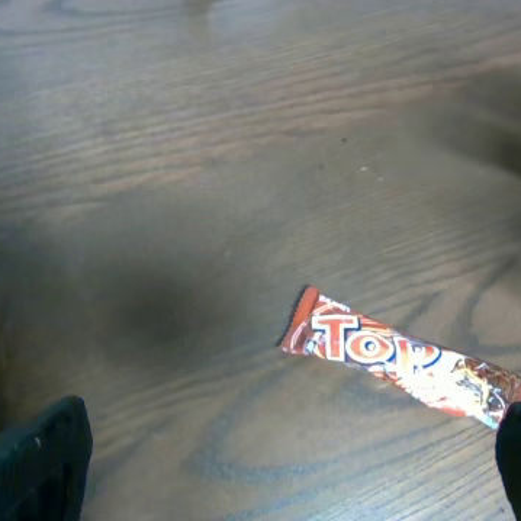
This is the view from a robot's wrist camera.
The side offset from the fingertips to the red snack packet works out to 4.8 in right.
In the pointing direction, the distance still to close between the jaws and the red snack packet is 7.9 in.
